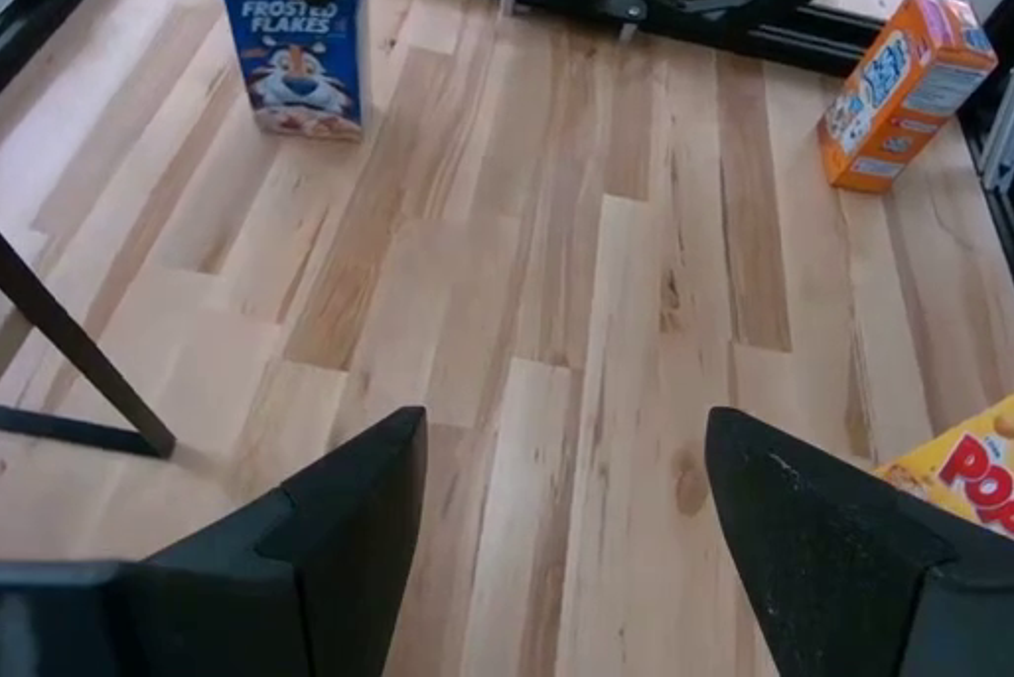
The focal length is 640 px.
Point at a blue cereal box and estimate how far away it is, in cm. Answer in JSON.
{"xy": [296, 4], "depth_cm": 35.6}
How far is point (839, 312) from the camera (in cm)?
43.3
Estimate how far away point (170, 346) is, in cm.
34.8
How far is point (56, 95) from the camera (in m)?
0.426
